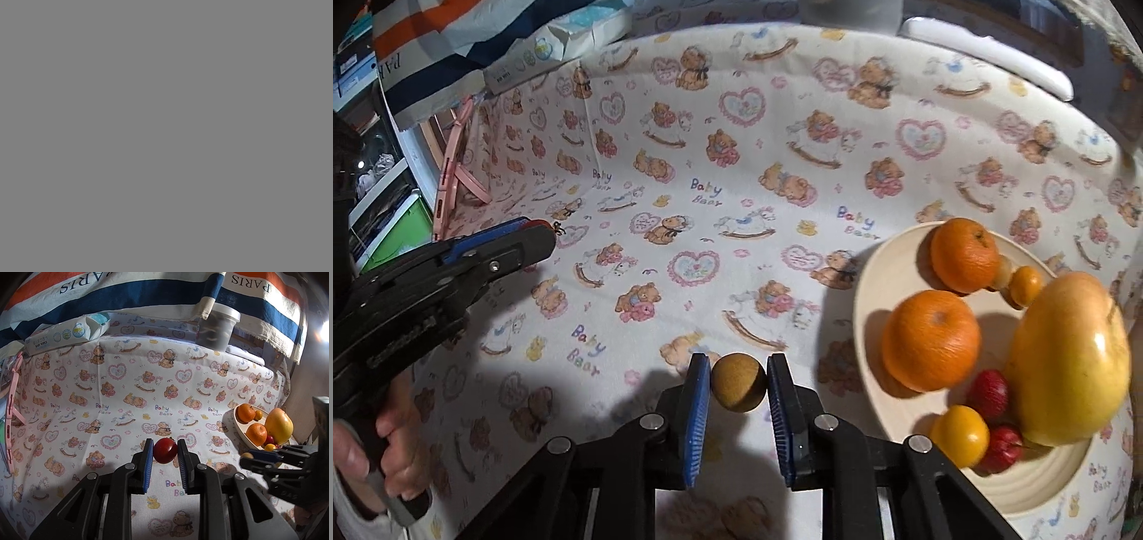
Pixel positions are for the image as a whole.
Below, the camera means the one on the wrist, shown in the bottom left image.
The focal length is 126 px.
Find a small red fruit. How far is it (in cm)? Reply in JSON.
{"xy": [165, 451], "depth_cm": 11.3}
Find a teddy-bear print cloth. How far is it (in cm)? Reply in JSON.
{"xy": [115, 395], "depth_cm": 24.8}
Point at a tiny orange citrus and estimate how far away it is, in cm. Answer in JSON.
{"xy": [258, 414], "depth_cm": 28.5}
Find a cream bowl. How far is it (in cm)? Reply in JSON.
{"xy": [240, 430], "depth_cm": 21.8}
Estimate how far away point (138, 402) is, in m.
0.268
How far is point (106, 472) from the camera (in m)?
0.148
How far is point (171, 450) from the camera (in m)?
0.115
